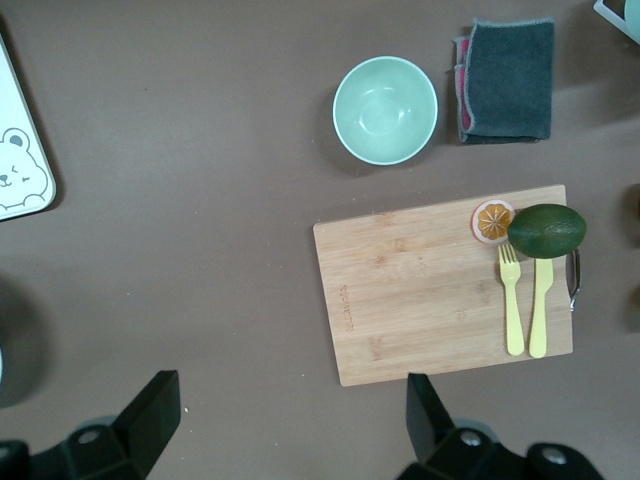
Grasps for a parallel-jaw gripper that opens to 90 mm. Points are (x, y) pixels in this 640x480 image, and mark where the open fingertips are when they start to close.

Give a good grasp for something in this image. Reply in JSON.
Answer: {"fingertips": [[542, 195], [542, 263]]}

